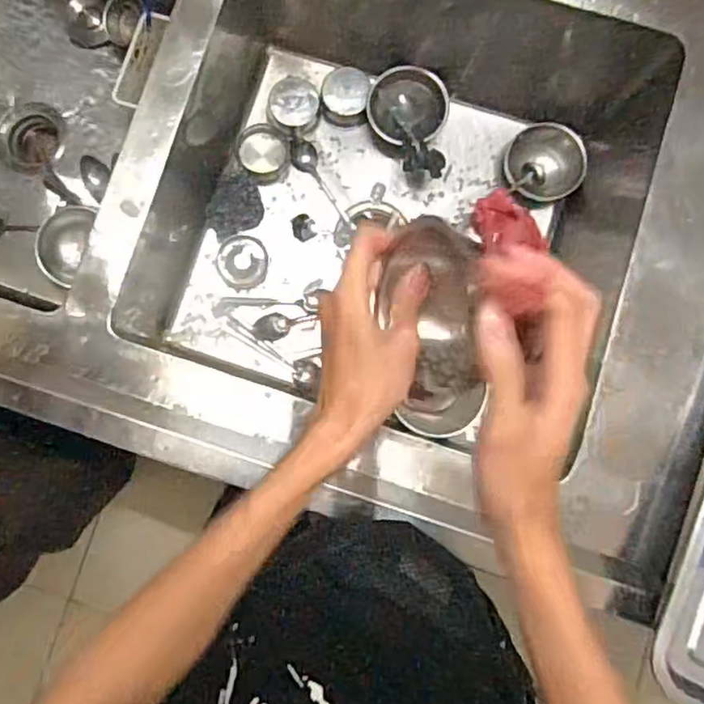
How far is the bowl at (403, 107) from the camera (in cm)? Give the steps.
Edges: (366, 106), (449, 106)
Physical size ≈ 12.1 cm
Size in the image = 449 − 366 = 83 px
Focal length ≈ 640 px
Distance from the camera = focal length × physical size / size in the image = 640 × 12.1 / 83 = 93.3 cm
